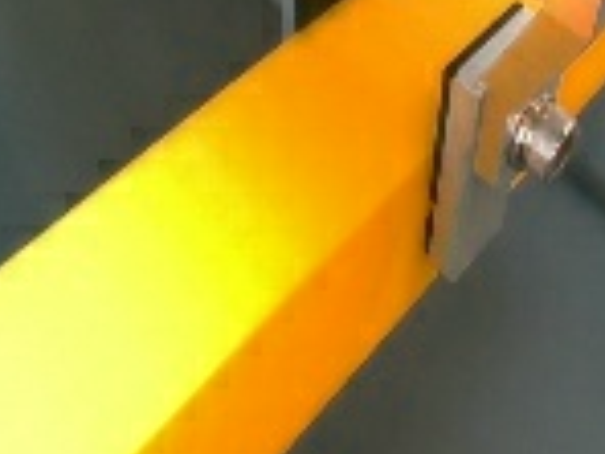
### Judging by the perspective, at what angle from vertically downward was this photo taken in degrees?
43°.

